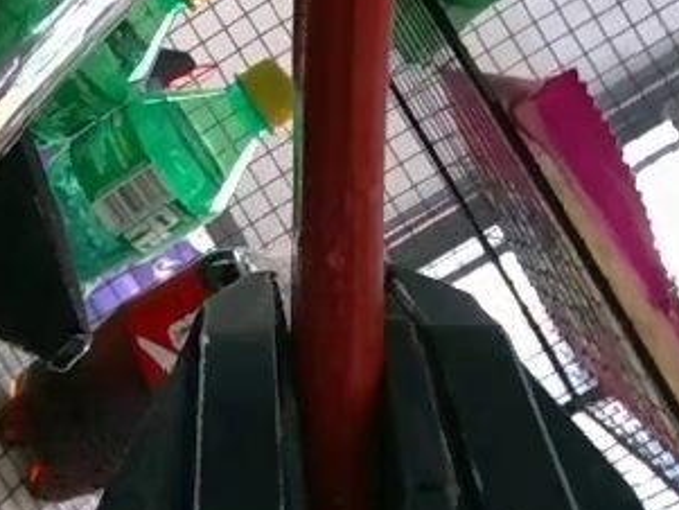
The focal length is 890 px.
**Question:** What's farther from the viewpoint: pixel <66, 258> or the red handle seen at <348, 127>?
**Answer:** Pixel <66, 258>

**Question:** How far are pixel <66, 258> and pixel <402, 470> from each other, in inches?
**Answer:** About 4.1 in

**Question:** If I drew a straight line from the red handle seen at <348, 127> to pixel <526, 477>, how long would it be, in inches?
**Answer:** About 1.2 in

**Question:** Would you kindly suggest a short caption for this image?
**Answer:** Gripper at a wire basket of groceries

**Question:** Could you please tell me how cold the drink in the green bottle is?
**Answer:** I can't tell the drink's temperature from a photo.

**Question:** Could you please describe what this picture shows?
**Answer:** A dark gripper is around a long red bar above a wire mesh basket that holds drink bottles and packaged items.

